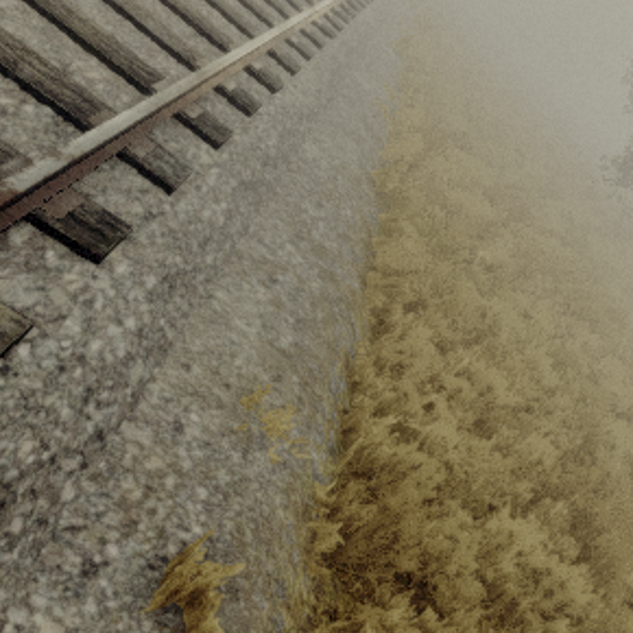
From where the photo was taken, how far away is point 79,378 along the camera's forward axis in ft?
11.4

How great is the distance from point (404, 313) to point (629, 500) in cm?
319

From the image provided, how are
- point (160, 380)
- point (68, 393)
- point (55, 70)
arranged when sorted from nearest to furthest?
point (68, 393), point (160, 380), point (55, 70)

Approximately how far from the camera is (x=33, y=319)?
3538 millimetres

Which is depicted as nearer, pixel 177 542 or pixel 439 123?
pixel 177 542

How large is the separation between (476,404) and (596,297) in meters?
6.71

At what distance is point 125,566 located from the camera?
2978mm

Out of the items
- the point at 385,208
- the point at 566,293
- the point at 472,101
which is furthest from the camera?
the point at 472,101

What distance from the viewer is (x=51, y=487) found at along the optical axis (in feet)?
9.90

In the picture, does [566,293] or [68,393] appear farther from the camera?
[566,293]

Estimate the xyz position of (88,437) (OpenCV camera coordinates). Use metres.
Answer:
(-1.00, 0.56, 3.33)

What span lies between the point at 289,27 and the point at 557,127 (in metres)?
30.7

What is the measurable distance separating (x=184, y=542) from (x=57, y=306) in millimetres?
1327

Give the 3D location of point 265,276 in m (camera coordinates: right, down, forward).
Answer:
(-0.35, -0.28, 5.51)

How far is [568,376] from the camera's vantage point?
9.11m

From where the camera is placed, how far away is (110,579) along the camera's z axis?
2896 mm

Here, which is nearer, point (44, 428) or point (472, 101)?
point (44, 428)

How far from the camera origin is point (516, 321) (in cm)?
864

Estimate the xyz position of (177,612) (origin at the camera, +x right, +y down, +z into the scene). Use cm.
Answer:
(-57, 125, 295)

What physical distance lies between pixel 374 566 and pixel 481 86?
84.7ft

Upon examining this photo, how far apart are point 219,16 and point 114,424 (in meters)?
7.08

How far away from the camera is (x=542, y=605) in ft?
16.7
